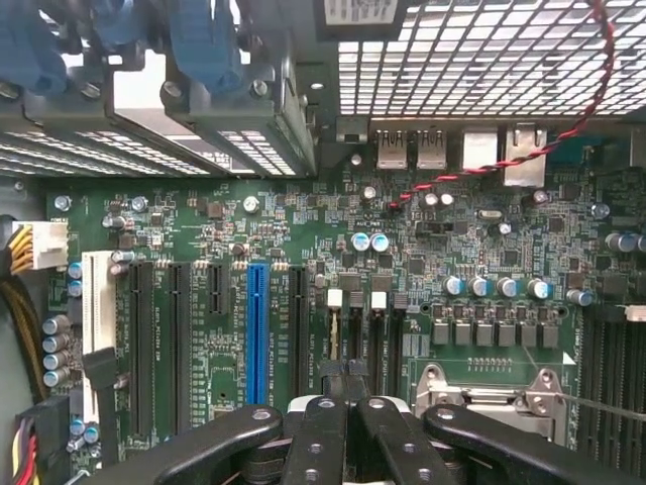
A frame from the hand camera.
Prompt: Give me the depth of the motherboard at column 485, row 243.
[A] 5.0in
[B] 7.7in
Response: B

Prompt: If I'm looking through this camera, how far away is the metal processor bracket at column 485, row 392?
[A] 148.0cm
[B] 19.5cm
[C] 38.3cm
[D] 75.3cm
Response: B

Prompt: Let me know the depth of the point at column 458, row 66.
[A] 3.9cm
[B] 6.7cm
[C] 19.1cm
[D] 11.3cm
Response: D

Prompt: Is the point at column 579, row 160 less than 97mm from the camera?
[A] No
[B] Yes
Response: A

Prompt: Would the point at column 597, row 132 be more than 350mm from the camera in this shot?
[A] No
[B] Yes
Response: A

